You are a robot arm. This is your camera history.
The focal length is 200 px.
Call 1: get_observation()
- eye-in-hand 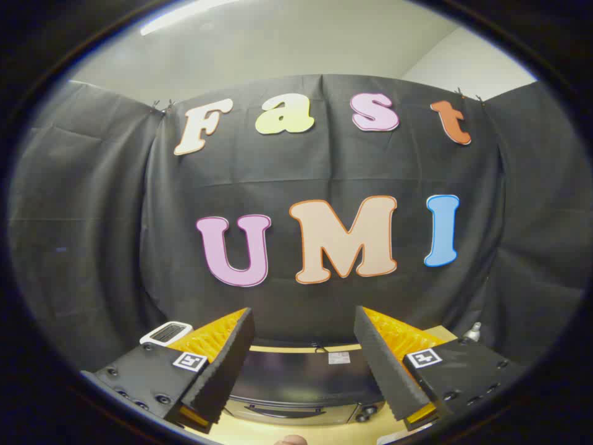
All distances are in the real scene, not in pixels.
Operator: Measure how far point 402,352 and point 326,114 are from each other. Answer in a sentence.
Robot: The actual distance between point 402,352 and point 326,114 is close to 83.0 cm.
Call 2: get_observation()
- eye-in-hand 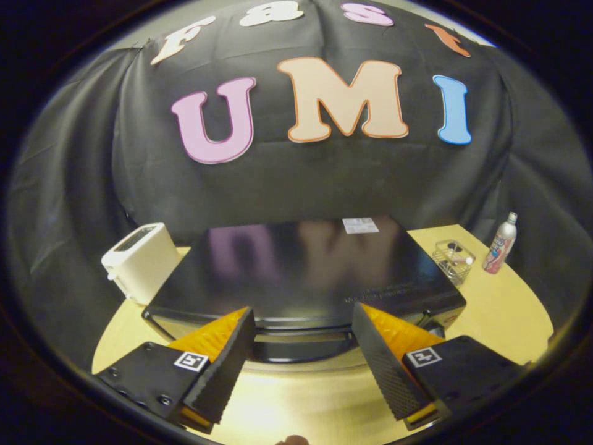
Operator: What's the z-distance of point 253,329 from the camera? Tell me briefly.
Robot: In camera coordinates, point 253,329 has a depth of 13.2 cm.
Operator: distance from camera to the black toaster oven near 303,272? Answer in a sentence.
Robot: Seen from the camera, the black toaster oven near 303,272 lies at a depth of 20.0 cm.
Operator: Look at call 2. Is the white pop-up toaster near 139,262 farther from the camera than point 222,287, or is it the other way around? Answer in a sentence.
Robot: Comparing point 222,287 and the white pop-up toaster near 139,262, the more distant object is the white pop-up toaster near 139,262.
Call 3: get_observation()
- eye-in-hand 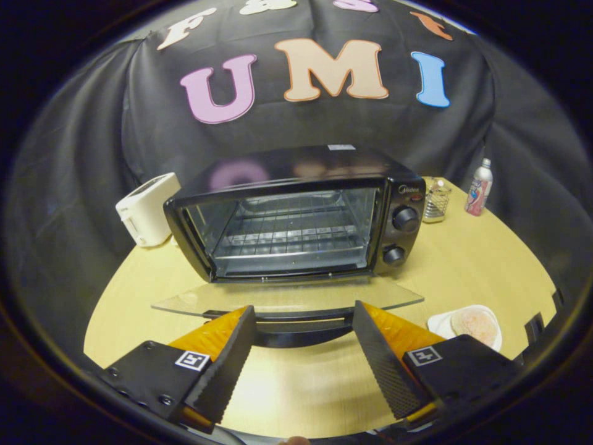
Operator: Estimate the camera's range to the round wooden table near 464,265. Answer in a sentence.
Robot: The camera is separated from the round wooden table near 464,265 by 29.5 cm.
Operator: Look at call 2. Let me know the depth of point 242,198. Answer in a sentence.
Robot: From where the picture was taken, point 242,198 is about 60.3 cm away.
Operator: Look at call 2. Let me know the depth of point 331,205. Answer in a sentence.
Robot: Seen from the camera, point 331,205 lies at a depth of 60.3 cm.
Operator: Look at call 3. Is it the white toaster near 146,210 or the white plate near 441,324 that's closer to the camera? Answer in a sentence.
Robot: Looking at the white toaster near 146,210 and the white plate near 441,324, the camera sits closer to the white plate.
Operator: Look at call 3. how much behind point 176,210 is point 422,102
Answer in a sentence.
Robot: From the camera, point 422,102 is more distant than point 176,210 by 27.0 cm.
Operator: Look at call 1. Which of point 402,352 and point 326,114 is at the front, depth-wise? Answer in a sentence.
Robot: Comparing point 402,352 and point 326,114, the smaller distance from the camera belongs to point 402,352.
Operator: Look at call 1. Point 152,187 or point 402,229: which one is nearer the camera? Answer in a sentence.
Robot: When point 152,187 and point 402,229 are compared by distance to the camera, the closer is point 402,229.
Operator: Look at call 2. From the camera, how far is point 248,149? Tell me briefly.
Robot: The camera sees point 248,149 at a depth of 53.2 cm.
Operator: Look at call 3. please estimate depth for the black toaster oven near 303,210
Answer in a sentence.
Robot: The black toaster oven near 303,210 is at a depth of 43.1 cm.
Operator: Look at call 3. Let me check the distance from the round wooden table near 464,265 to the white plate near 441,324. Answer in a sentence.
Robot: Taking depth into account, the round wooden table near 464,265 and the white plate near 441,324 are 18.0 cm apart.
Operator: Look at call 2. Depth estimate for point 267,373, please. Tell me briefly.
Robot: Looking through the camera, point 267,373 is about 22.3 cm away.
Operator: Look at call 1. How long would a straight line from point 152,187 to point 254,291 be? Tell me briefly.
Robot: Point 152,187 and point 254,291 sit about 70.0 cm from each other.
